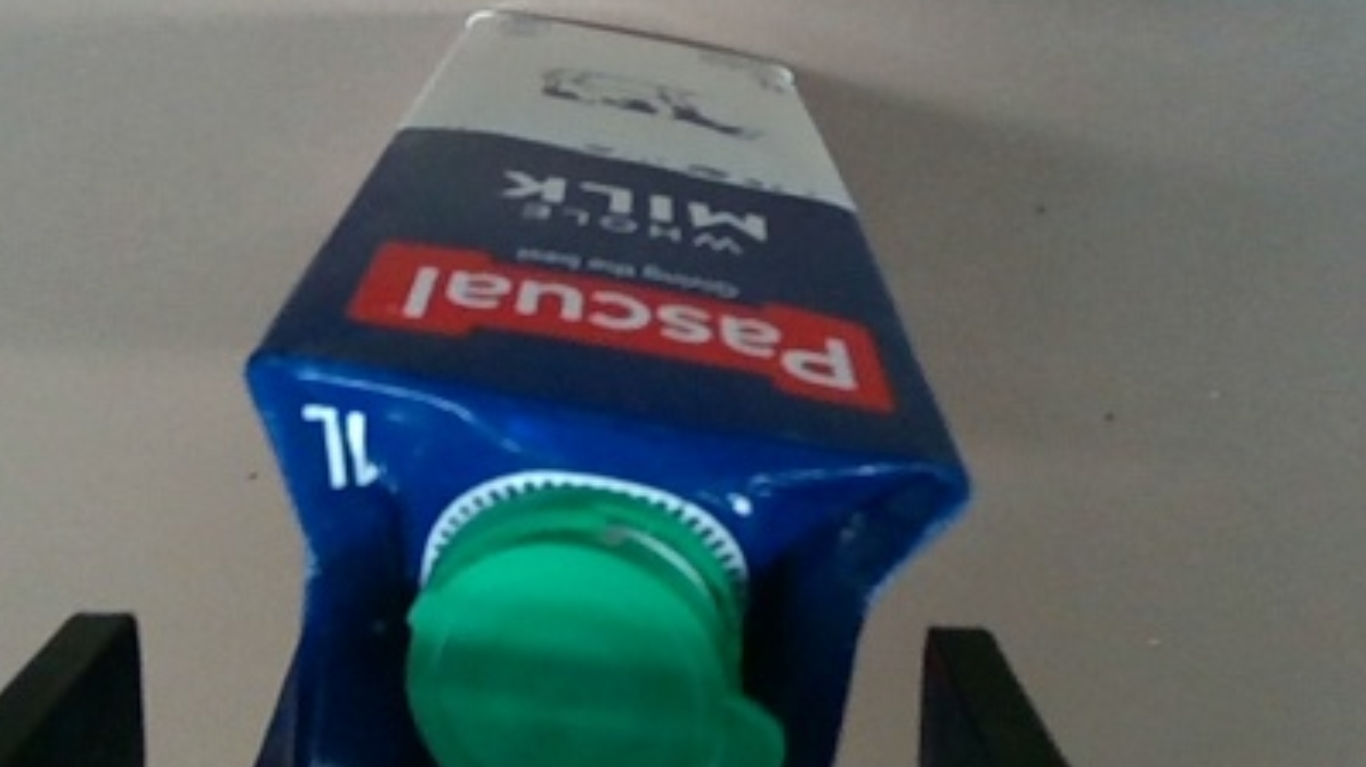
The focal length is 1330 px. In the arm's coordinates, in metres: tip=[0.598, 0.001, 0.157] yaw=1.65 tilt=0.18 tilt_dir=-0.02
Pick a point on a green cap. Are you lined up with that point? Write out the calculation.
Green cap: at (580, 703)
Where the gripper would land: (533, 698)
Gap right in the image: about 0.008 m
Gap up in the image: about 0.029 m
Image right, in the arm's axes = (cos(yaw), sin(yaw)) = (cos(1.65), sin(1.65)) = (-0.079, 0.997)
Image up, in the arm's axes = (-sin(yaw), cos(yaw)) = (-0.997, -0.079)
Move = gap right * image right + gap up * image up = 0.008 * (-0.079, 0.997) + 0.029 * (-0.997, -0.079) = (-0.030, 0.006) m
Goal = tip + move = (0.598, 0.001) + (-0.030, 0.006) = (0.568, 0.007) m
Length of the move = sqrt((-0.030)^2 + 0.006^2) = 0.031 m
Lined up (within 0.02 m)? 0.031 >= 0.02, so no
